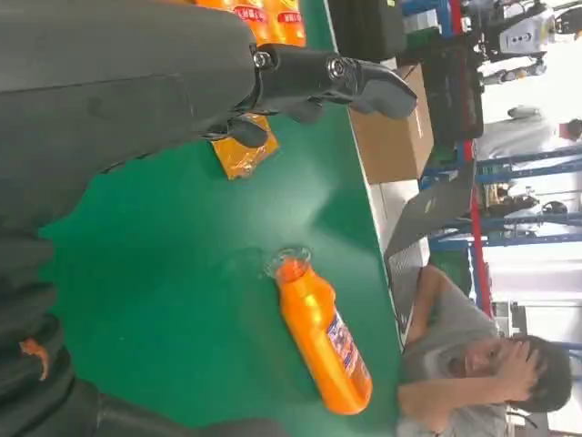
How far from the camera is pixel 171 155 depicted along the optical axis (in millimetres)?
404

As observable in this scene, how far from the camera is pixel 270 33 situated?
48.0 centimetres

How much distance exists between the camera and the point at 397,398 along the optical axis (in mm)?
892

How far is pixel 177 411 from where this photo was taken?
376 mm

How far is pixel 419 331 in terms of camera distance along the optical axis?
3.393 ft

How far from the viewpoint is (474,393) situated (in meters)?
0.800

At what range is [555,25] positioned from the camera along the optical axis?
80.94 inches

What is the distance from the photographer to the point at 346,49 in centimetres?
80.1
